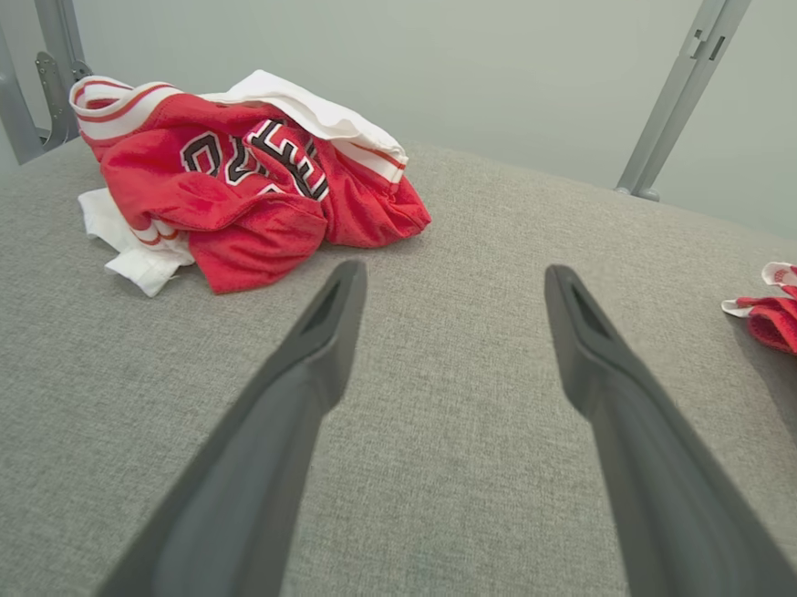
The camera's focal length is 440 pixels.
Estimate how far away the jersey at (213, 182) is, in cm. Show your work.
True span ~ 15.5 cm
Edges: (107, 185), (406, 178)
Span in pixels = sqrt((406 - 107)**2 + (185 - 178)**2) = 299 px
Distance = focal length * true span / span in pixels = 440 * 15.5 / 299 = 22.8 cm
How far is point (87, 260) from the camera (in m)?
0.234
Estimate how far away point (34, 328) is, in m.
0.198
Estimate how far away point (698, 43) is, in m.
0.611
